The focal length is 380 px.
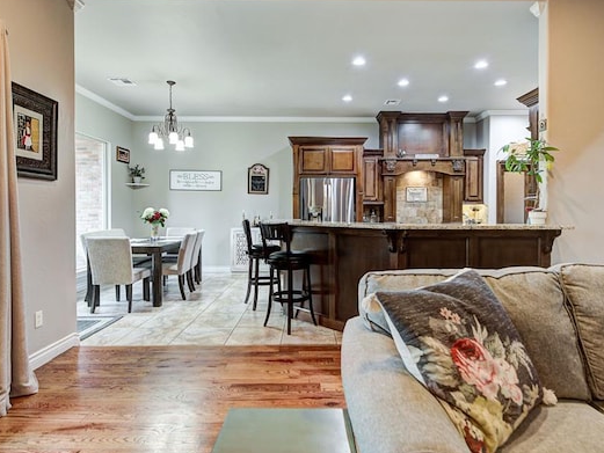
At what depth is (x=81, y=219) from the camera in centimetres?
581

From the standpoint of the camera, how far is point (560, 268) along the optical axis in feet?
4.89

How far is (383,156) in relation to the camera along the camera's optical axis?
652cm

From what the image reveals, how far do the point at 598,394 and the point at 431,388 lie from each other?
2.44 ft

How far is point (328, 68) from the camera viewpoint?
4.63 metres

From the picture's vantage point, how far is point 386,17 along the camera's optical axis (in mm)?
3419

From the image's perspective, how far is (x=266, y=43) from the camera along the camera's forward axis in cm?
399

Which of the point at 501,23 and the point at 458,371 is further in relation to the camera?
the point at 501,23

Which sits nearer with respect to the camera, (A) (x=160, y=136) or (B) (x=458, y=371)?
(B) (x=458, y=371)

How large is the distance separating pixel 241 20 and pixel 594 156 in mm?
3280

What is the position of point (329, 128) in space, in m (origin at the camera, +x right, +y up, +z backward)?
(0.52, 1.82, -6.99)

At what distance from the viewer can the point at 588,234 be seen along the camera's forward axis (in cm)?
305

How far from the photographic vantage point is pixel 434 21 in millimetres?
3475

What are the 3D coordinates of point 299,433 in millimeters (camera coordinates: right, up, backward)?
(-5, -633, -1162)

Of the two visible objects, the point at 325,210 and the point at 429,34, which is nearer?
the point at 429,34

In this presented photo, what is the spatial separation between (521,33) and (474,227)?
2.15 m

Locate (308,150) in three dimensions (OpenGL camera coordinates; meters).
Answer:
(0.13, 1.30, -6.42)

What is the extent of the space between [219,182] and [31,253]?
4519 mm

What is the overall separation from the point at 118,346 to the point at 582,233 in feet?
12.9

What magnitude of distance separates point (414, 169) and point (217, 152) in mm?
3579

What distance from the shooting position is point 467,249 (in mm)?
3118

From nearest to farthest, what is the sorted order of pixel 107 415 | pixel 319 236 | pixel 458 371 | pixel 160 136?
pixel 458 371
pixel 107 415
pixel 319 236
pixel 160 136

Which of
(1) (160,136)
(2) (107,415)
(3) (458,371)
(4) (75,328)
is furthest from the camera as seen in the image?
(1) (160,136)
